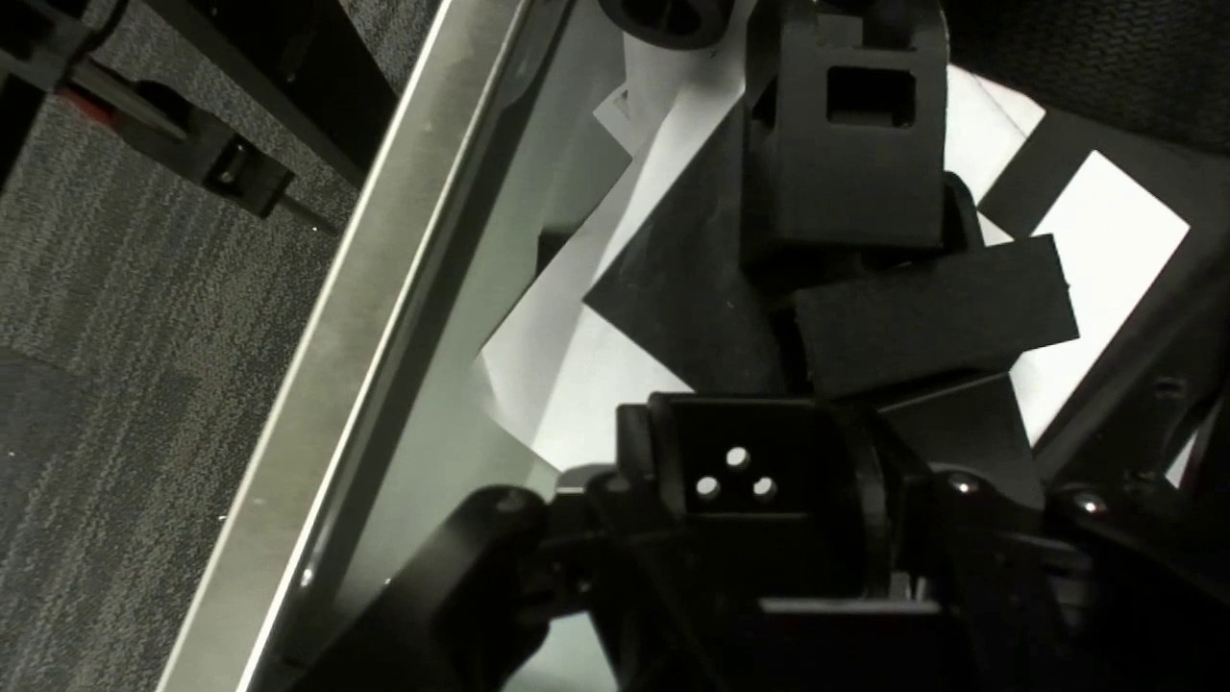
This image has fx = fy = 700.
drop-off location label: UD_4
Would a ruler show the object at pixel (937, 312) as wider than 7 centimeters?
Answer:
No
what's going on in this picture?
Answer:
a black robot gripper hangs over a jumble of black parts and white and dark sheets, next to a metal edge with carpet beyond it.
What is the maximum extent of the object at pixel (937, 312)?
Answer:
7.6 centimeters
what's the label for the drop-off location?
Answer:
the drop-off location label is UD_4.
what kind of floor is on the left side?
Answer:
grey patterned carpet
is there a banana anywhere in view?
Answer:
no, there's no banana in view.
